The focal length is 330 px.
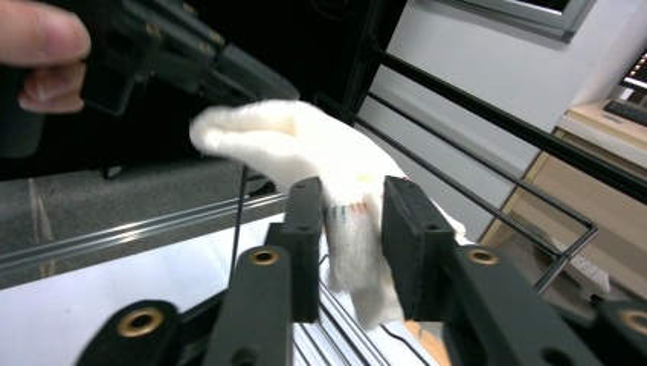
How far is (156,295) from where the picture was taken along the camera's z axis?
0.370 m

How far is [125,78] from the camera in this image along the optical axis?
0.413ft

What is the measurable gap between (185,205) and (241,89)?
4.463 feet

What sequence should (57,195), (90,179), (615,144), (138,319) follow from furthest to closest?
1. (90,179)
2. (57,195)
3. (615,144)
4. (138,319)

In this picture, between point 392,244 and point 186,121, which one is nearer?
point 392,244

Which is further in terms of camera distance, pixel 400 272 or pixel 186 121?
pixel 186 121

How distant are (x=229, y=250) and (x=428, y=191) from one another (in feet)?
4.066

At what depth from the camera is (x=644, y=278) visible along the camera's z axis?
1.017 metres

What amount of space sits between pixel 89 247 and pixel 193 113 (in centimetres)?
65.9

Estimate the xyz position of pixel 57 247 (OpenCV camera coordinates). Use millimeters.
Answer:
(-887, 215, 1100)

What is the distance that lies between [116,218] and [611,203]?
67.32 inches

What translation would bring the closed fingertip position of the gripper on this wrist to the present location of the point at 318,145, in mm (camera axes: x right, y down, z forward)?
(-11, -26, 41)

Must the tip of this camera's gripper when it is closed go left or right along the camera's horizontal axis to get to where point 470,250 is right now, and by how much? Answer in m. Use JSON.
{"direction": "right", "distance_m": 0.023}

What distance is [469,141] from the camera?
132.4 cm

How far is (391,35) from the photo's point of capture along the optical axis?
4.812 ft

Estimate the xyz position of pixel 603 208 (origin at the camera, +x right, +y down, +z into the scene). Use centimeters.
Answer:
(90.8, 7.9, 105.9)

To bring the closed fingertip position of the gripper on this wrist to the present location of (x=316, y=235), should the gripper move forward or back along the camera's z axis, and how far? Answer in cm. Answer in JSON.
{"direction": "back", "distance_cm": 3.5}

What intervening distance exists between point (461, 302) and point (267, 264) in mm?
39

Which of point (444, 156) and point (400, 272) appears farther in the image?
point (444, 156)

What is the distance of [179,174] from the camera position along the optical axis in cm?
153.4

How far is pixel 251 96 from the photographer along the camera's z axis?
0.515 ft

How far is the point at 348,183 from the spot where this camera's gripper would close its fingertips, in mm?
19

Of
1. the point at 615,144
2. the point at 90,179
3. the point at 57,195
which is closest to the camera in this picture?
the point at 615,144

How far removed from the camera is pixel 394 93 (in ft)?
5.107

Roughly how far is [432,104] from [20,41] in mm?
1458

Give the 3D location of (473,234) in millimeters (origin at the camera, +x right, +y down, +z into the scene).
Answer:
(639, 212, 1390)

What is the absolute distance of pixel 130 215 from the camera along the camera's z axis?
1278 millimetres
